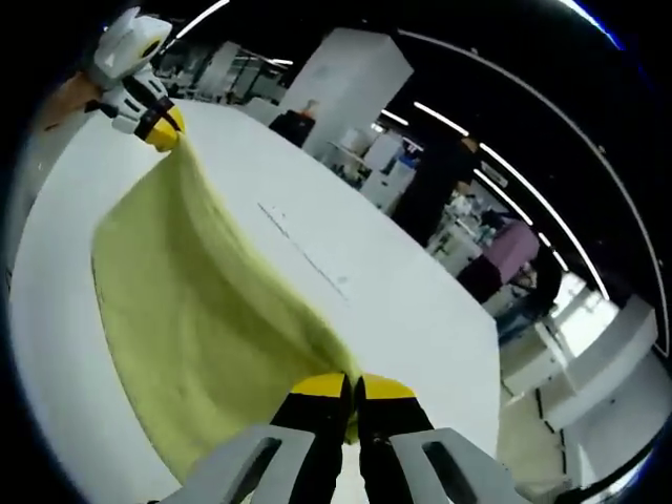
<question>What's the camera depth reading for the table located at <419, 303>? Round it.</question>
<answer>about 0.5 m</answer>
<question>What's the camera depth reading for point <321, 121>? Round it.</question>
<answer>about 2.4 m</answer>
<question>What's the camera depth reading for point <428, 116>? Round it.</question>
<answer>about 3.9 m</answer>
